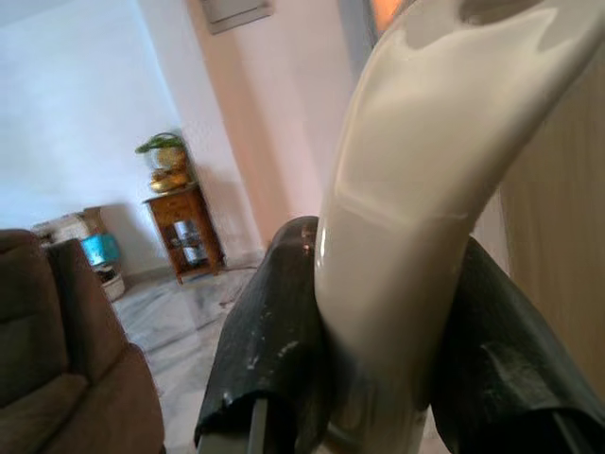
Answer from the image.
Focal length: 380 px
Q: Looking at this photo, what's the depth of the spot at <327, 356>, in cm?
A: 6.1
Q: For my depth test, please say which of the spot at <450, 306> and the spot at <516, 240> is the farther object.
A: spot at <516, 240>
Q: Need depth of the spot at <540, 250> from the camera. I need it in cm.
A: 94.6
